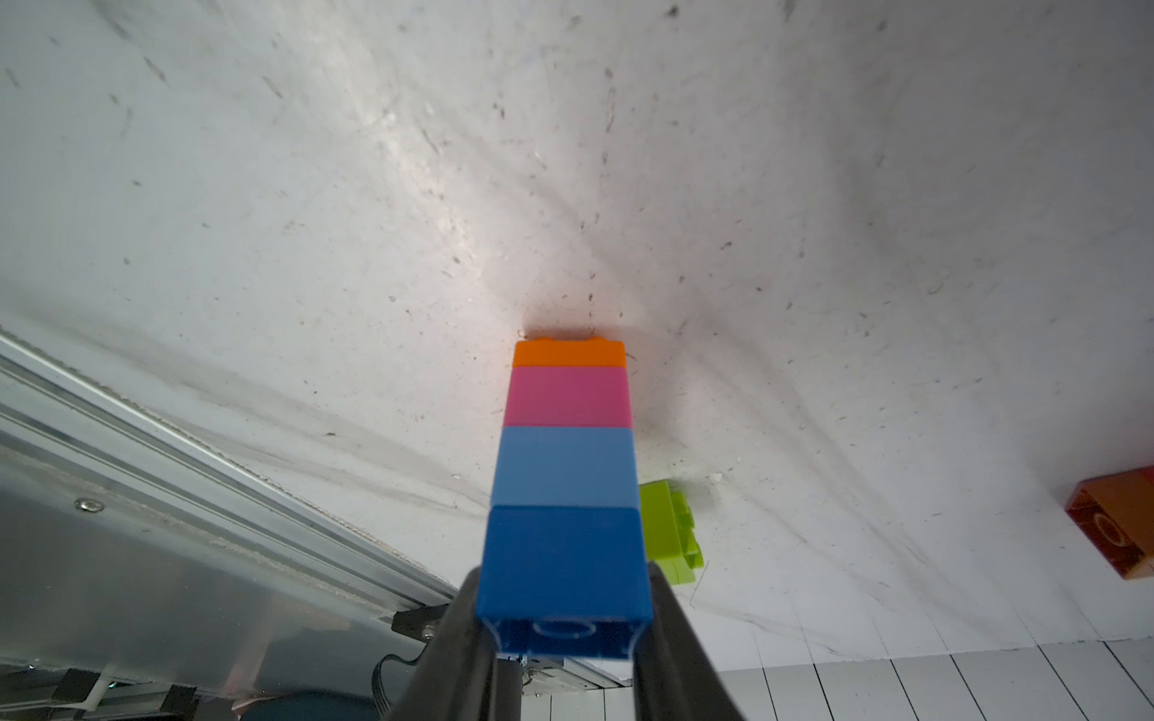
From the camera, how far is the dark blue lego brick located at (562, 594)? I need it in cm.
Its depth is about 7.1 cm.
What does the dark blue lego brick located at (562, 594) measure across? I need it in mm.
About 31 mm across.
